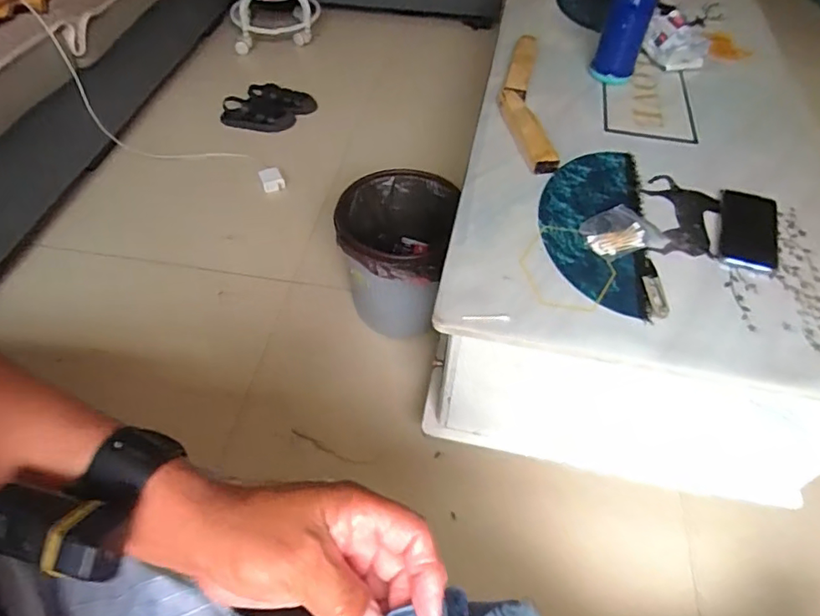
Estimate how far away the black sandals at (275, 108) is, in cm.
161.8
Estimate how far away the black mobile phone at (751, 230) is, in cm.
78.5
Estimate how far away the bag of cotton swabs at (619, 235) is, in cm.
77.2
